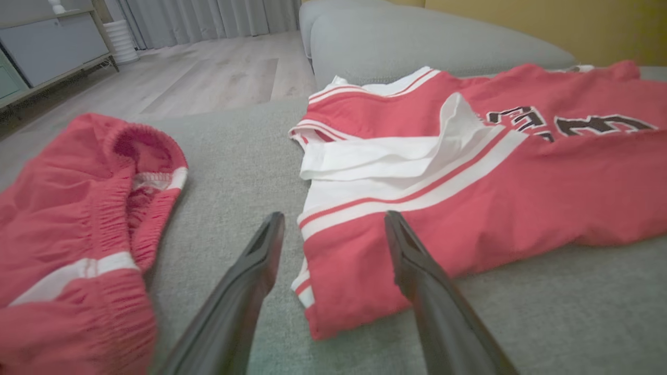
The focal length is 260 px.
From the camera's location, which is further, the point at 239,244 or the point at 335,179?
the point at 335,179

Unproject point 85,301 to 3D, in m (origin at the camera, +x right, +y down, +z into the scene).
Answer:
(-0.088, 0.036, 0.086)

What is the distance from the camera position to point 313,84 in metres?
1.47

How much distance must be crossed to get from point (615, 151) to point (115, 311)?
27.7cm

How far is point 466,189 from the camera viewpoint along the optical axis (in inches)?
5.50

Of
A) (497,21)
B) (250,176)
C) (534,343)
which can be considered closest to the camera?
(534,343)

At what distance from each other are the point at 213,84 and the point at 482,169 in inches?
73.11

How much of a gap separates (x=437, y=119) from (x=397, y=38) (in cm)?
49.7

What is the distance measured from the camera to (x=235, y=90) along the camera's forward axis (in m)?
1.50

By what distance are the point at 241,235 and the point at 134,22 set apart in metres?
3.93

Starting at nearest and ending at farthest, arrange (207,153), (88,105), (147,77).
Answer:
(207,153)
(88,105)
(147,77)

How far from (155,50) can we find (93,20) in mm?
944

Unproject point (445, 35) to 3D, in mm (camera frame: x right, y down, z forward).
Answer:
(262, -385, 586)

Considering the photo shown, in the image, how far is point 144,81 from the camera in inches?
72.16

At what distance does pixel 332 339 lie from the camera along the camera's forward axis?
104mm

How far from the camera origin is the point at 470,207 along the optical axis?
0.13 m

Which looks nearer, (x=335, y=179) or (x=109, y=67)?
(x=335, y=179)

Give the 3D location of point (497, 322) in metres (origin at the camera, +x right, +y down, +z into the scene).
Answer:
(0.068, 0.051, 0.103)

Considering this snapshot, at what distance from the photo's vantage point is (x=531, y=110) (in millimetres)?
204

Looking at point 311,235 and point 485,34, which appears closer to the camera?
point 311,235

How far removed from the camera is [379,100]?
0.25 m

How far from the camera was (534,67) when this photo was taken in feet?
0.89

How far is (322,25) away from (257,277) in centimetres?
119.8
